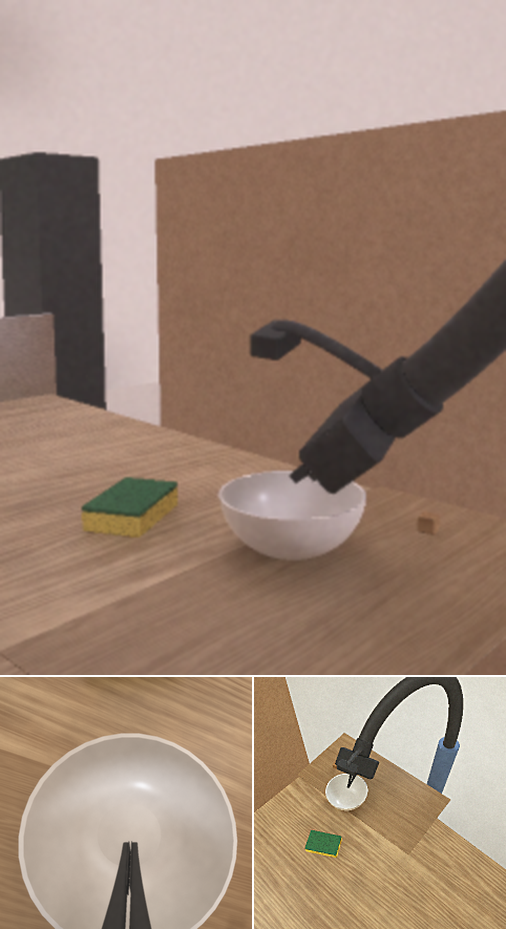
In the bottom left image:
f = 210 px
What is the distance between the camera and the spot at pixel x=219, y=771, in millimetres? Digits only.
220
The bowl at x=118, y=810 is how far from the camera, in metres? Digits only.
0.205
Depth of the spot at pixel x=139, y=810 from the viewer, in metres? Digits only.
0.206
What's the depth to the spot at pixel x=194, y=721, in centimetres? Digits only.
22.4
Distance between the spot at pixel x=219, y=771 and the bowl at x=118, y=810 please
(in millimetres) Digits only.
116
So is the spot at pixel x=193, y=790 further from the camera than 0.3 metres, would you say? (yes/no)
no
